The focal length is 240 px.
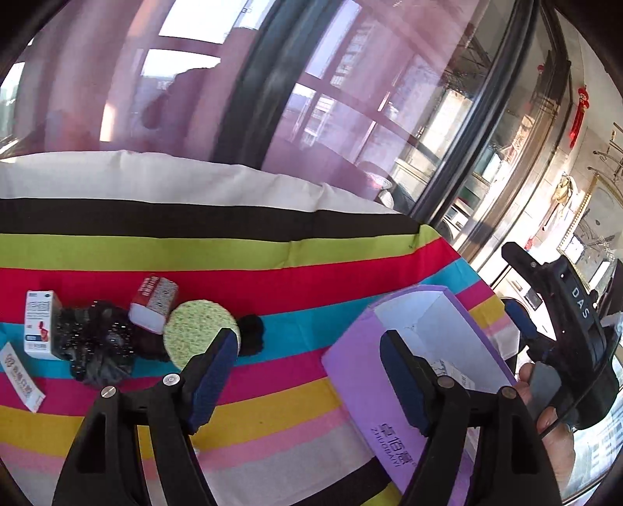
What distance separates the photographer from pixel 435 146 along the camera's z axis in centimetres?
47.9

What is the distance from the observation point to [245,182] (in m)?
0.246

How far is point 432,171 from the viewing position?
1.753 feet

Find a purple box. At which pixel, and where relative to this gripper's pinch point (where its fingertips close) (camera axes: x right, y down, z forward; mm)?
[374,389], offset (68, 88, 86)

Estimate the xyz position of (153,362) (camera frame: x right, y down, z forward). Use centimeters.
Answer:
(-16.0, 9.7, 19.9)

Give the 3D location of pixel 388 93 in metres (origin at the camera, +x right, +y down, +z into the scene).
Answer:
(0.137, -0.300, 0.314)

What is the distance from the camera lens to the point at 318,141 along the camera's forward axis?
0.326 m

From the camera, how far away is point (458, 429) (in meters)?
0.047

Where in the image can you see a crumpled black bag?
(97, 350)

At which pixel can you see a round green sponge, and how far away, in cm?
(201, 331), 19.7 cm

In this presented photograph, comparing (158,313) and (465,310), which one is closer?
(158,313)

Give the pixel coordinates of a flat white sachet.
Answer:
(21, 376)

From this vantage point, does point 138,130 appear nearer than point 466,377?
Yes

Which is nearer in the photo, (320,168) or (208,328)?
(208,328)

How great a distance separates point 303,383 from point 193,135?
0.322 meters

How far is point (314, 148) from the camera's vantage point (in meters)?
0.332

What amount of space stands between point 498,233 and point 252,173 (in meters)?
1.569

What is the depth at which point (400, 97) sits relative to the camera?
332 mm

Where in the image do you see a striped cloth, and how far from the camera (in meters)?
(273,249), 0.300 meters

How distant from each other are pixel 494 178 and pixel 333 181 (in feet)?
3.161

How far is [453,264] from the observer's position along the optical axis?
1.356ft

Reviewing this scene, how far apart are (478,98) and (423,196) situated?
0.335 m
